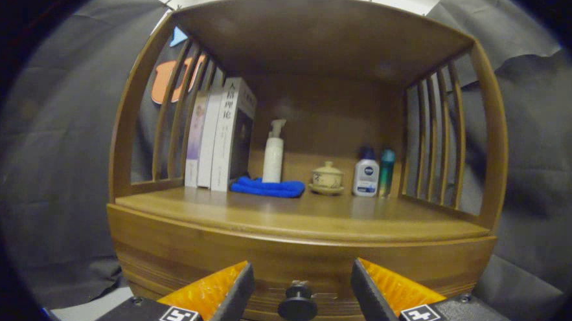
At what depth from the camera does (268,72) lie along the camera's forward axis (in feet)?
1.794

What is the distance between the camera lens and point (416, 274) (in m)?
0.167

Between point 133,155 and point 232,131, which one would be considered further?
point 133,155

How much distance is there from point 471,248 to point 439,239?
0.065 metres

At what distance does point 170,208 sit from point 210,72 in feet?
1.288

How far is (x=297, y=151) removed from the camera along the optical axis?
0.543 m

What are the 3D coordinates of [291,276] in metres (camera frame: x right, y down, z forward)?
(0.003, 0.134, 0.182)

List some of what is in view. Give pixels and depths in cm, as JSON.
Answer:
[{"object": "blue cloth", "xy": [267, 188], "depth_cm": 40.3}, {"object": "white pump bottle", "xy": [273, 153], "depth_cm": 50.5}, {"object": "small lidded cup", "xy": [327, 177], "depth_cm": 45.5}, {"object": "drawer", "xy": [304, 269], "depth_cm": 18.1}, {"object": "round black knob", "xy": [297, 303], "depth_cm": 13.0}]

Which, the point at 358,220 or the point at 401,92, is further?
the point at 401,92

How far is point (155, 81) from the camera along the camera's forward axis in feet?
2.808

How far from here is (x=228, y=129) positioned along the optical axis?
1.311 ft

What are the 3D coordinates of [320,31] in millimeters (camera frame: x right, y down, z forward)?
(57, -289, 321)

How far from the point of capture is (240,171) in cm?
48.7

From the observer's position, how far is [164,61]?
0.885m

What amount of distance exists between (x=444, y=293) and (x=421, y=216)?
0.504 feet

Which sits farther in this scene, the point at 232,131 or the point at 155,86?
the point at 155,86

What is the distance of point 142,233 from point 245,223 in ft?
0.471

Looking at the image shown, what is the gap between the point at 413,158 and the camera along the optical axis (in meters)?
0.464
